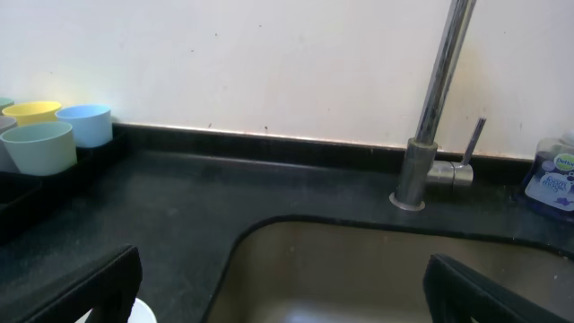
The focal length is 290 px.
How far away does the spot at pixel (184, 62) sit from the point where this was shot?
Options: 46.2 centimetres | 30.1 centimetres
46.2 centimetres
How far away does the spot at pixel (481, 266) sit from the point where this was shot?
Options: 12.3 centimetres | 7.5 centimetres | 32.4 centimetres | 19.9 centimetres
32.4 centimetres
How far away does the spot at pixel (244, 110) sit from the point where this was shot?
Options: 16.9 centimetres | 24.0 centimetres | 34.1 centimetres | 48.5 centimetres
48.5 centimetres
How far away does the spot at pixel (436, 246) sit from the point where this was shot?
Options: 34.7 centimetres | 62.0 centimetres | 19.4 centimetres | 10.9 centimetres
34.7 centimetres
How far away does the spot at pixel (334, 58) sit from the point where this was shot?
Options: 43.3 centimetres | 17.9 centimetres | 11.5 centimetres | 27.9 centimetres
43.3 centimetres
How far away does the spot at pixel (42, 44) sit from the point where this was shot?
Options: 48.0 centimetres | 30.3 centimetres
48.0 centimetres
